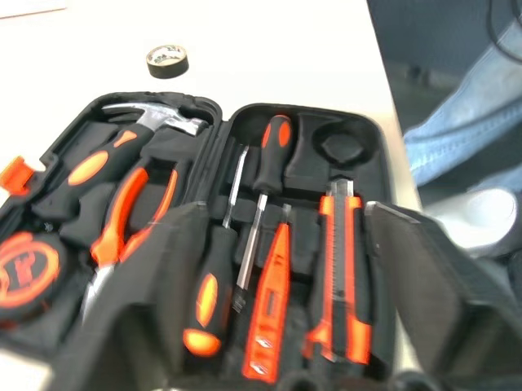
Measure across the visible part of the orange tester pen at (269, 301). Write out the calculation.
Actual size ≈ 2.0 cm
Opposite edges: (255, 300), (287, 304)
Size in pixels = sqrt((287 - 255)^2 + (304 - 300)^2) = 32 px
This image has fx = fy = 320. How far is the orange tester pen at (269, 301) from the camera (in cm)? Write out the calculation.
Distance = focal length * actual size / size in pixels = 320 * 2.0 / 32 = 20.0 cm
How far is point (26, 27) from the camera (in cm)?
46.9
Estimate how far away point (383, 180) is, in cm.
25.8
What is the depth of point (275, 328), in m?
0.191
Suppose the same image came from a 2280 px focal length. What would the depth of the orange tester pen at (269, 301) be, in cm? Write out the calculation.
Distance = focal length * actual size / size in pixels = 2280 * 2.0 / 32 = 142.5 cm
